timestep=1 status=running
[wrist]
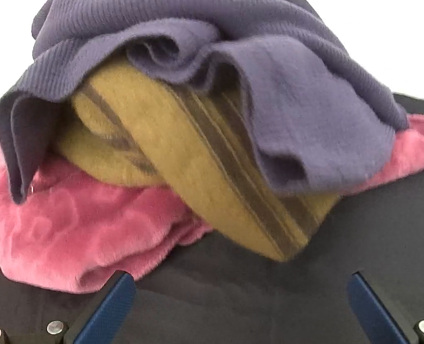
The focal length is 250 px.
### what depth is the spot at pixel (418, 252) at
~187 millimeters

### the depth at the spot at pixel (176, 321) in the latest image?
~199 millimeters

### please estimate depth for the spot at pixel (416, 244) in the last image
~195 millimeters

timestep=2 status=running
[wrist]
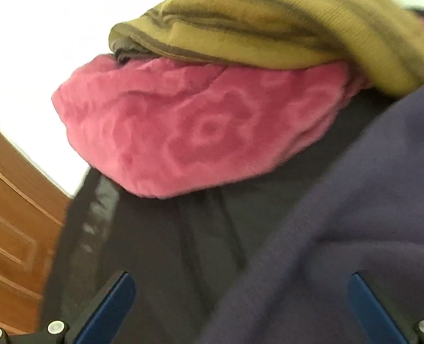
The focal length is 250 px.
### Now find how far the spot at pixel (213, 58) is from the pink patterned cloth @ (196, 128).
~73 millimeters

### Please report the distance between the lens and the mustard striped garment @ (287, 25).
~200 millimeters

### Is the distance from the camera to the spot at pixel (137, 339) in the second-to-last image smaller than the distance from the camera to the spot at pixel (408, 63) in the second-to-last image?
Yes

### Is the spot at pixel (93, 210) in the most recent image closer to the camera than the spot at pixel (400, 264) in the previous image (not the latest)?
No

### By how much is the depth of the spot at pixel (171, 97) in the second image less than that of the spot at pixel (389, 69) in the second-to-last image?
96 millimeters

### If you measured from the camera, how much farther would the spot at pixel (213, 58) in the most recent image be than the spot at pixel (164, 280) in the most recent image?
~37 millimeters

